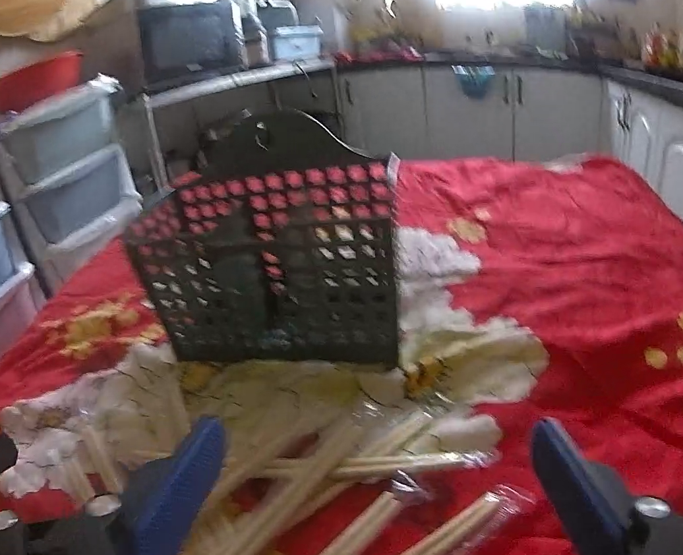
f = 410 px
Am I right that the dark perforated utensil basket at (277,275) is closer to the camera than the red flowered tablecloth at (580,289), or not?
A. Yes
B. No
A. Yes
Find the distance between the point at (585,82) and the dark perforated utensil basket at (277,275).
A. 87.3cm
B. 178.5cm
B. 178.5cm
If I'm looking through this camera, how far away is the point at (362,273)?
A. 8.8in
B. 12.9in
A. 8.8in
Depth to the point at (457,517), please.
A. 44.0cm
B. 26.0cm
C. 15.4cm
C. 15.4cm
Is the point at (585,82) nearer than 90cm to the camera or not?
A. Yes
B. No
B. No
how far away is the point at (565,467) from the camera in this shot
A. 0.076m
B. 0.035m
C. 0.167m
A. 0.076m
